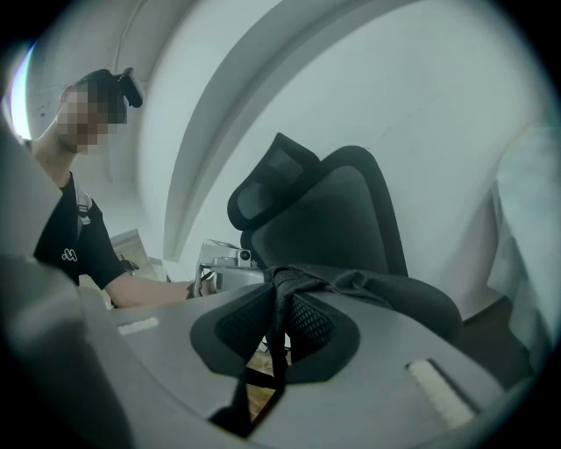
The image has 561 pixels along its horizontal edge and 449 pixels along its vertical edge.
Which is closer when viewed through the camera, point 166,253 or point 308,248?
point 308,248

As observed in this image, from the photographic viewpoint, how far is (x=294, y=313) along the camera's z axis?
3.37 inches

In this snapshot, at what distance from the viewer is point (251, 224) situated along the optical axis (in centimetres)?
49.2

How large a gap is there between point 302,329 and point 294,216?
1.105ft

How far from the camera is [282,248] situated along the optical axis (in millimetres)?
446

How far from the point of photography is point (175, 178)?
609 mm

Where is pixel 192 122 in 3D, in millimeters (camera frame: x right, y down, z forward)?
(-368, -417, 407)

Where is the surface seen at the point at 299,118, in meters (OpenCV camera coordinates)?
(0.057, -0.332, 0.356)

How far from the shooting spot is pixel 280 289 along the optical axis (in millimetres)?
95

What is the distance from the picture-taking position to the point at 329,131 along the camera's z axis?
12.75 inches

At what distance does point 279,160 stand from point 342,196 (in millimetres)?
210

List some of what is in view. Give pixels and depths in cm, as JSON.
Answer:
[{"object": "chair", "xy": [342, 219], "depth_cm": 32.4}, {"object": "strap", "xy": [280, 339], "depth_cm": 9.3}]

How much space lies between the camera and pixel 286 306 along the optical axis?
0.092m

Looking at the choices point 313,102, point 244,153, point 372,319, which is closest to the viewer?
point 372,319

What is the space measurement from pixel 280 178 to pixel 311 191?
0.102m

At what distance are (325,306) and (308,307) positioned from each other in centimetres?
1.1

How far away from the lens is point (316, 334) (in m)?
0.066

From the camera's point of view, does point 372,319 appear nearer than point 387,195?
Yes
